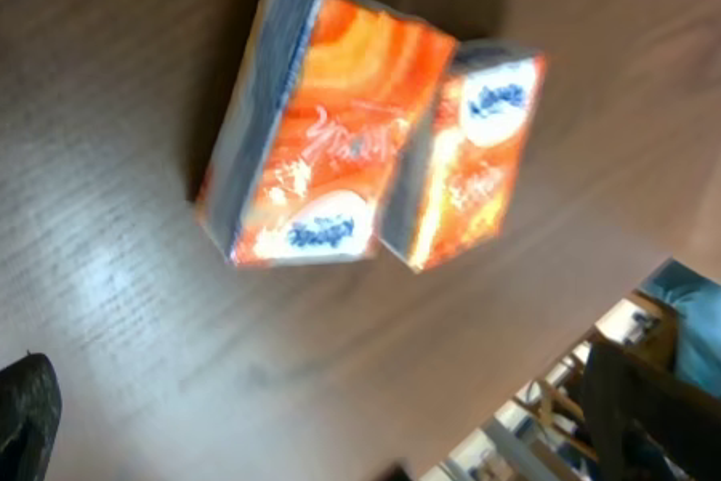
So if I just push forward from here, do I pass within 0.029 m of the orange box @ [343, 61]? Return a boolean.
False
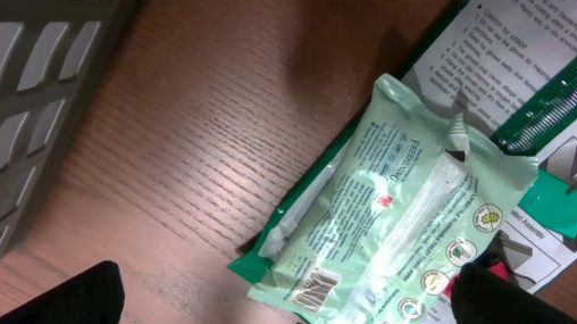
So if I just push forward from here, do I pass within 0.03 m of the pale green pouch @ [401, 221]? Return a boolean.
False
